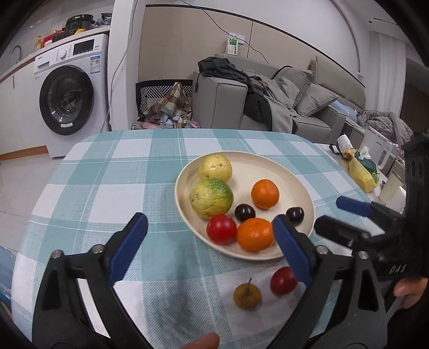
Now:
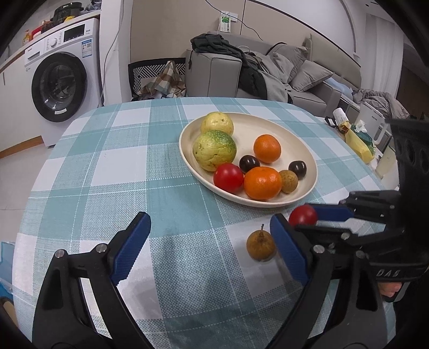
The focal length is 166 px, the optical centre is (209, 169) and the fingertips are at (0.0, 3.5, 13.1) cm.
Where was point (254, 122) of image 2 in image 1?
[254, 162]
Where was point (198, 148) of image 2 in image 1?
[194, 196]
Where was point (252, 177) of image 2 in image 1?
[245, 230]
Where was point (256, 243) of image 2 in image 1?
[242, 297]
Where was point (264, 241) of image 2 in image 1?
[250, 295]
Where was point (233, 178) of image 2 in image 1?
[226, 231]
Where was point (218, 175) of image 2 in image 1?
[212, 228]
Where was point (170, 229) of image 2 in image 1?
[161, 274]
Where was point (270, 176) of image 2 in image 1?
[263, 231]
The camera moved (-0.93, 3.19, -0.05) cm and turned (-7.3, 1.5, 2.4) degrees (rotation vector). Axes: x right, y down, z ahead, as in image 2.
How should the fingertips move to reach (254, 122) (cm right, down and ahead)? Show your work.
Match in image 1: (254, 162)
Lens distortion: too large to triangulate
Depth by eye ≈ 28.5 cm
Right of the camera ≈ 8.1 cm
Down from the camera ≈ -8.4 cm
From the fingertips = (right, down, depth) - fingertips = (8.1, -8.4, 28.5) - (0.0, 3.5, 13.1) = (8.1, -11.9, 15.4) cm
If I closed now, would that point be between the fingertips? no
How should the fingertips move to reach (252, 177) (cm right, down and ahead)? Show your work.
Match in image 1: (245, 230)
Lens distortion: too large to triangulate
Depth by eye ≈ 15.9 cm
Right of the camera = (x - centre x) × depth / focal length = (252 - 209) × 15.9 / 166 = 4.1 cm
Down from the camera = (y - centre y) × depth / focal length = (177 - 169) × 15.9 / 166 = 0.8 cm
From the fingertips = (right, down, depth) - fingertips = (4.1, 0.8, 15.9) - (0.0, 3.5, 13.1) = (4.1, -2.7, 2.8) cm
If I closed now, would that point be between the fingertips? no
